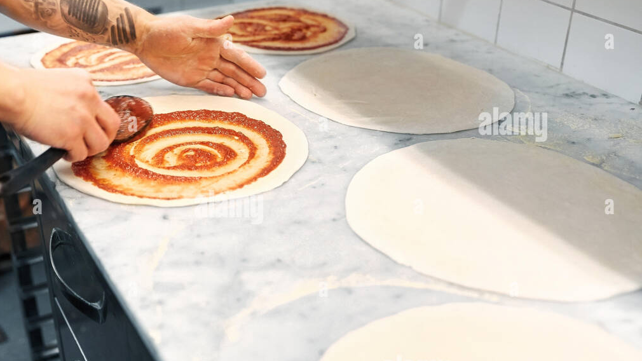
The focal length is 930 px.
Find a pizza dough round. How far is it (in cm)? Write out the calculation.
Location: (203, 152)
Endpoints: (61, 179), (304, 136)
Size in the image = √((304 − 61)² + (179 − 136)²) = 247 px
Actual size ≈ 30.2 cm
Depth = focal length × actual size ÷ size in the image = 930 × 30.2 ÷ 247 = 113.7 cm
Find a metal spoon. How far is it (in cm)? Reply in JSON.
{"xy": [36, 166], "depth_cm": 102.0}
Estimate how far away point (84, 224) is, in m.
1.02
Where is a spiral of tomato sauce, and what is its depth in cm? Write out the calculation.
Location: (187, 156)
Endpoints: (74, 172), (283, 142)
Size in the image = √((283 − 74)² + (172 − 142)²) = 211 px
Actual size ≈ 25.8 cm
Depth = focal length × actual size ÷ size in the image = 930 × 25.8 ÷ 211 = 113.7 cm
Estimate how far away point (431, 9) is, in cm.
155.7
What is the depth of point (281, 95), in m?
1.31
